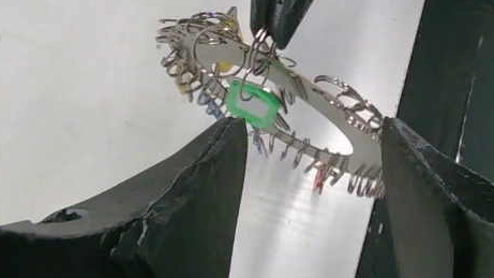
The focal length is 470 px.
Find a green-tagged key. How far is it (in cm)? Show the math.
Position in the image: (255, 108)
Opposite edges: (228, 90), (274, 115)
Size in the image = sqrt((274 - 228)^2 + (115 - 90)^2) = 52 px
True size ≈ 2.3 cm
Depth = focal length * true size / size in the image = 470 * 2.3 / 52 = 20.8 cm
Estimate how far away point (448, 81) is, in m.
0.44
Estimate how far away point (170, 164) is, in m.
0.10
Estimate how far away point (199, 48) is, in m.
0.20
